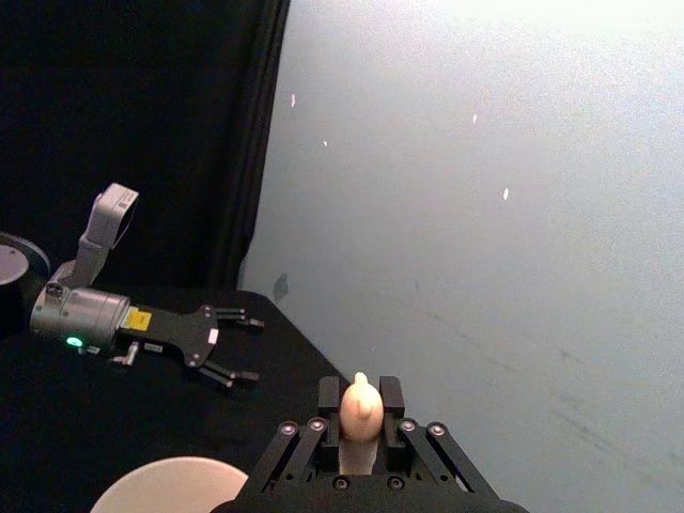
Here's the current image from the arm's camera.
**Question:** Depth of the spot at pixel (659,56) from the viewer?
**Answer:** 37.3 cm.

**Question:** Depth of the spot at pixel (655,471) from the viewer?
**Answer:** 35.4 cm.

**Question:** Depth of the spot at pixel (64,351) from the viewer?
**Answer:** 59.7 cm.

